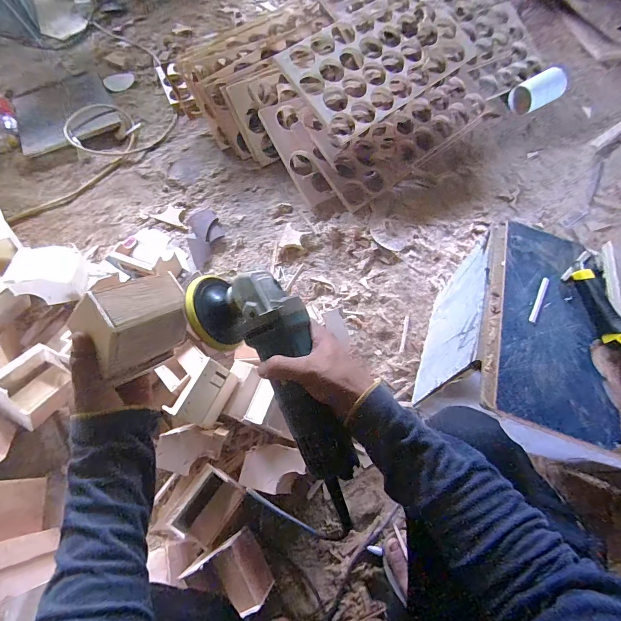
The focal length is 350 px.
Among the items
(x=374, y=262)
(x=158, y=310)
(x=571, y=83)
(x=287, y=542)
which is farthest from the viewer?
(x=571, y=83)

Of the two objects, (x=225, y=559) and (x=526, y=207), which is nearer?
(x=225, y=559)

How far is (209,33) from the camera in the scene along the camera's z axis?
47.79 inches

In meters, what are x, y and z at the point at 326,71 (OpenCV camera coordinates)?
(0.046, -0.690, 1.016)

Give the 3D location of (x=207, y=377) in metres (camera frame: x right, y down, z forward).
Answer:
(-0.163, 0.106, 0.560)

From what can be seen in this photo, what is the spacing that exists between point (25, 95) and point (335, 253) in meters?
1.09

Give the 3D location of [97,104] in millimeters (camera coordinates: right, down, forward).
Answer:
(-633, -614, 1046)

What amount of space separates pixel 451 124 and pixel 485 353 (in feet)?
2.65

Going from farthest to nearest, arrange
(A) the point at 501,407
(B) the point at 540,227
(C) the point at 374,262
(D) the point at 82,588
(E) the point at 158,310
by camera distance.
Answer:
(B) the point at 540,227 → (C) the point at 374,262 → (A) the point at 501,407 → (E) the point at 158,310 → (D) the point at 82,588

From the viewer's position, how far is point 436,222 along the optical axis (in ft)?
3.05

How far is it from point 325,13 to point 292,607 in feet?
4.50

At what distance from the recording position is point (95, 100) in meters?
1.06

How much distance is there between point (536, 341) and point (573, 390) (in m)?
0.07

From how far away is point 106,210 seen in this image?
91.6 cm

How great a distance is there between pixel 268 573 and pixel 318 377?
43.4 centimetres

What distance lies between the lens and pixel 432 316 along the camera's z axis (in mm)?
779

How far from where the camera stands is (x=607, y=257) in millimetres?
556

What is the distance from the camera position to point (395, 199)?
95.3 centimetres

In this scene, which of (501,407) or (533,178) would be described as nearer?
(501,407)

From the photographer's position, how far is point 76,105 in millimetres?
1054

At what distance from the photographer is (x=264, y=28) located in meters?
1.01

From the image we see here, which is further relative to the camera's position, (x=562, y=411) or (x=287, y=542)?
(x=287, y=542)

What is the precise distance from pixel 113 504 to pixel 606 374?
0.60m
